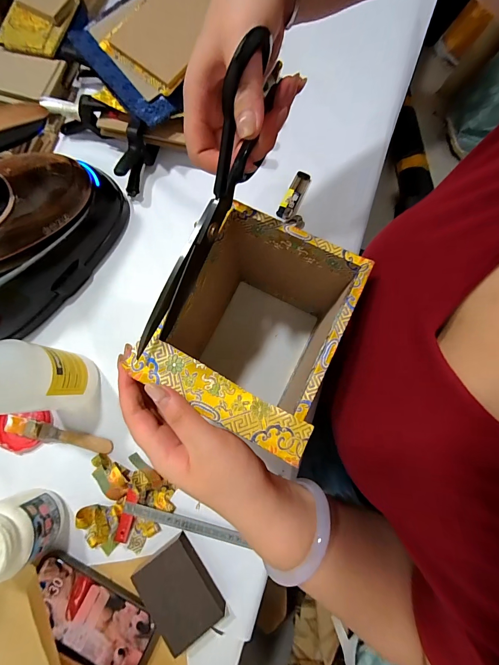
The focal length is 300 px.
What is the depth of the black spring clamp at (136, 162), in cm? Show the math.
Edge pixels: (146, 125), (126, 191)
Actual span parallel to the image plane ≈ 10.3 cm
Span in pixels = √((146 - 126)² + (191 - 125)²) = 69 px
Depth = focal length × actual span / span in pixels = 300 × 10.3 / 69 = 44.8 cm
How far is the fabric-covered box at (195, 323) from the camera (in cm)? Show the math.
Edge pixels: (296, 227), (210, 421)
Actual span parallel to the image plane ≈ 24.2 cm
Span in pixels = √((296 - 210)² + (421 - 227)²) = 212 px
Depth = focal length × actual span / span in pixels = 300 × 24.2 / 212 = 34.2 cm
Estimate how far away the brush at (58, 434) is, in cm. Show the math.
Edge pixels: (6, 421), (112, 451)
Actual span parallel to the image plane ≈ 14.6 cm
Span in pixels = √((112 - 6)² + (451 - 421)²) = 110 px
Depth = focal length × actual span / span in pixels = 300 × 14.6 / 110 = 39.8 cm
